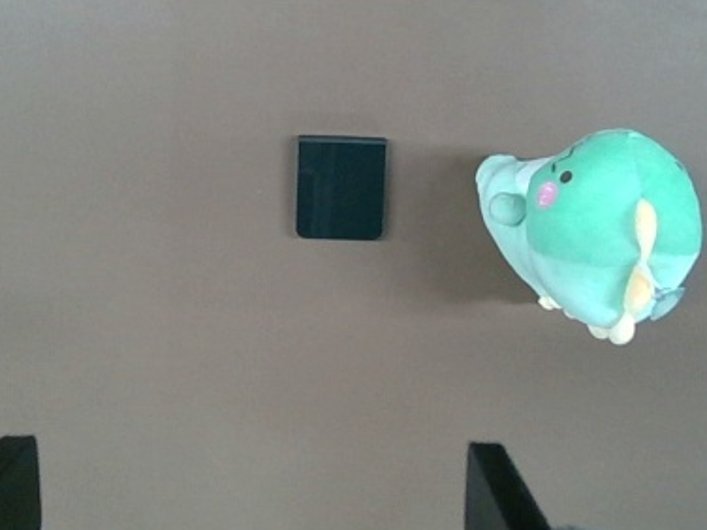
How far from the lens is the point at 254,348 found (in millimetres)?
636

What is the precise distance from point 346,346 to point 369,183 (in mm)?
145

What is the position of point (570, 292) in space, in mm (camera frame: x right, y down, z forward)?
(134, 16, 463)

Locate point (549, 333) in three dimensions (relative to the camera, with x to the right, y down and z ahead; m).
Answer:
(0.167, 0.058, 0.643)

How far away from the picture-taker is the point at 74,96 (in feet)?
1.870

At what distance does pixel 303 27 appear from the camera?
56.4 centimetres

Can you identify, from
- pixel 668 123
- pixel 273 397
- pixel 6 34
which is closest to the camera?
pixel 6 34

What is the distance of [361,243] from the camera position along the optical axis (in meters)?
0.614

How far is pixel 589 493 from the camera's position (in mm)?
686

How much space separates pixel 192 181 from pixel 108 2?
158 mm

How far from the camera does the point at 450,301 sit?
2.071 ft

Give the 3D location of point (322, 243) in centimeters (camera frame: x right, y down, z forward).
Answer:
(-2.7, -1.9, 61.3)

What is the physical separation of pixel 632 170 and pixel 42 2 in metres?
0.454

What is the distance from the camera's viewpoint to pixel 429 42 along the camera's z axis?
1.876ft

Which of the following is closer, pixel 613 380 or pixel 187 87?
pixel 187 87

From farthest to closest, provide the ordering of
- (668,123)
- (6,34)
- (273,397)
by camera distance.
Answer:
(273,397), (668,123), (6,34)

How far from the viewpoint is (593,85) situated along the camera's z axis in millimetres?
587

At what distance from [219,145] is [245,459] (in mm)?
282

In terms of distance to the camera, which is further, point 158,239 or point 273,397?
point 273,397

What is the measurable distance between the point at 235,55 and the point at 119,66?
0.095 m

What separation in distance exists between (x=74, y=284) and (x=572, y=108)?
1.447 feet

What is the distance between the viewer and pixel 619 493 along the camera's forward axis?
2.255 ft

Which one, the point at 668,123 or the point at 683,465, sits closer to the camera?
the point at 668,123
